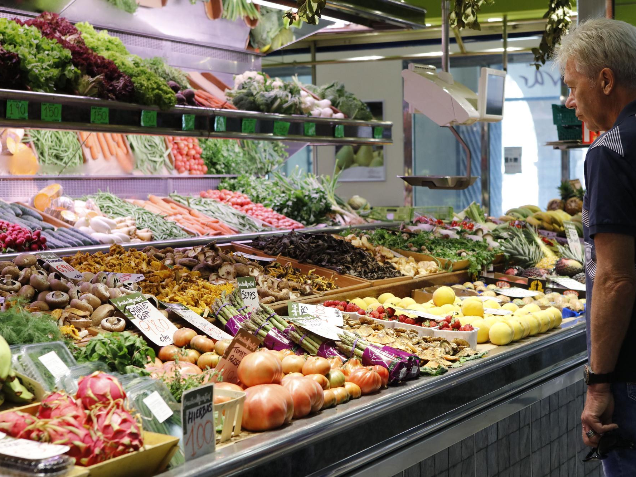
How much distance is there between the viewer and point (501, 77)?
15.8ft

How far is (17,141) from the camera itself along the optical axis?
5.31 meters

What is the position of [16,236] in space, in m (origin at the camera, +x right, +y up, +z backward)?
(-1.73, 0.01, -4.01)

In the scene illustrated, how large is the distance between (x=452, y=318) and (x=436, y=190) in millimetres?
8443

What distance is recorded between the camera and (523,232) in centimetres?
632

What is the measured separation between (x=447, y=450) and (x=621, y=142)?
1455mm

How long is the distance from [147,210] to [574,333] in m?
3.28

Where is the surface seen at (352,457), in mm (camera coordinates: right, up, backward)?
(119, -766, -2412)

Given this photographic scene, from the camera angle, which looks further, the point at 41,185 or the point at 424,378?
the point at 41,185

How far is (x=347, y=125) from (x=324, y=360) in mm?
3446

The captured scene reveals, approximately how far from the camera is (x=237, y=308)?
10.7 ft

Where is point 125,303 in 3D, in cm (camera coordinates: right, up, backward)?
(-84, -29, -302)

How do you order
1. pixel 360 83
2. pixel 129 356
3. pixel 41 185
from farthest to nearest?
1. pixel 360 83
2. pixel 41 185
3. pixel 129 356

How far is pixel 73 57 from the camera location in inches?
161

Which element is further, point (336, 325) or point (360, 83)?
point (360, 83)

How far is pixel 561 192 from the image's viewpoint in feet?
28.5

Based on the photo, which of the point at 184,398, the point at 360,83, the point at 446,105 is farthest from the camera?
the point at 360,83

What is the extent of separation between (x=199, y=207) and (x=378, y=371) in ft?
11.8

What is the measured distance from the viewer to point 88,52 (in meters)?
4.20

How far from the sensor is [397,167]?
1131 centimetres

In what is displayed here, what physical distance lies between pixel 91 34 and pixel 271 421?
3.68 m

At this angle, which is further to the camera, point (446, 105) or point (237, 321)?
point (446, 105)

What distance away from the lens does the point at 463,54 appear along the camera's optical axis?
9.67 meters
